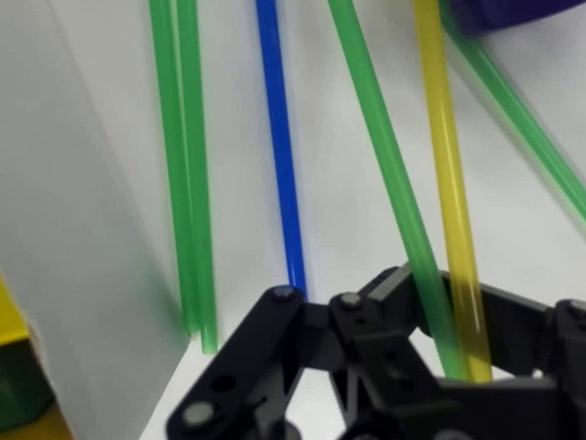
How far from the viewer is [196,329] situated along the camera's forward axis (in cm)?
23.3

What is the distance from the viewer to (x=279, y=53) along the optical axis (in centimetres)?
18.9

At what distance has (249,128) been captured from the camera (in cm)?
20.1

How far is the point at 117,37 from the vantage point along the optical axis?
194 mm

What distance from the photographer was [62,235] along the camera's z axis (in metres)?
0.155

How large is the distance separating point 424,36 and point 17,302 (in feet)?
0.536

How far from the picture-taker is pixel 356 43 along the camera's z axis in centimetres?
18.2

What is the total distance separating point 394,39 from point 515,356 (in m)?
0.130

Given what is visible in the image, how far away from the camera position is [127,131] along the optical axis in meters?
0.207

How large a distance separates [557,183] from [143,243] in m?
0.194

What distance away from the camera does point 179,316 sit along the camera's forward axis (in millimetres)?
232

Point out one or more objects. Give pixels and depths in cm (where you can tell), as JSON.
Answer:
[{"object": "yellow straw", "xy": [447, 163]}, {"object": "green straw", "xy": [387, 157]}, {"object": "blue straw", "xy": [283, 144], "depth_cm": 20.0}]

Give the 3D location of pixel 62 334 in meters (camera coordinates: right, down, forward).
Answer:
(-0.068, 0.034, 0.140)

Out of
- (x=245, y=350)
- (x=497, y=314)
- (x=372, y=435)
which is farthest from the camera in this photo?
(x=497, y=314)

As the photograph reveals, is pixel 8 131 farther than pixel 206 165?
No

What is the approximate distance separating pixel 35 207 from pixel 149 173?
0.071 metres

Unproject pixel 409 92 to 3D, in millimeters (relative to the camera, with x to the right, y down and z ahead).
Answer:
(50, -55, 190)
